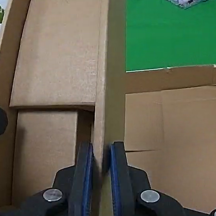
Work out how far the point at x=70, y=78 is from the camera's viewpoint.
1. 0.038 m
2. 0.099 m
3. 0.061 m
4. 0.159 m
4.
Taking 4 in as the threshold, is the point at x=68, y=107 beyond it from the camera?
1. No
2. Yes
2.
